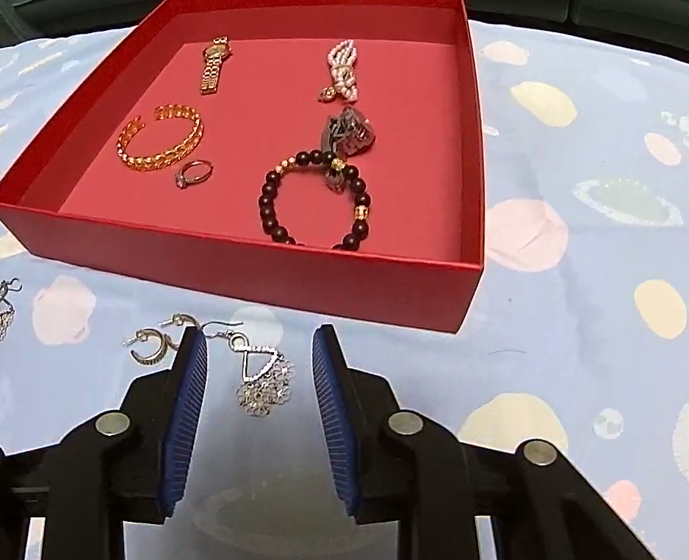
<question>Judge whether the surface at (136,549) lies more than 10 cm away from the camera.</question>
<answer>yes</answer>
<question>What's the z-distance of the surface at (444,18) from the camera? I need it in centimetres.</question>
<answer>28.7</answer>
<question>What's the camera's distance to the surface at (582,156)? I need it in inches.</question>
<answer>9.3</answer>
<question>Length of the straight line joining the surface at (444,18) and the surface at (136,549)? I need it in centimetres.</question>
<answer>36.4</answer>
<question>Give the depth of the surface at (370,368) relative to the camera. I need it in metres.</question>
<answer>0.182</answer>
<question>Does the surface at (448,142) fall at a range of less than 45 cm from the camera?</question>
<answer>yes</answer>
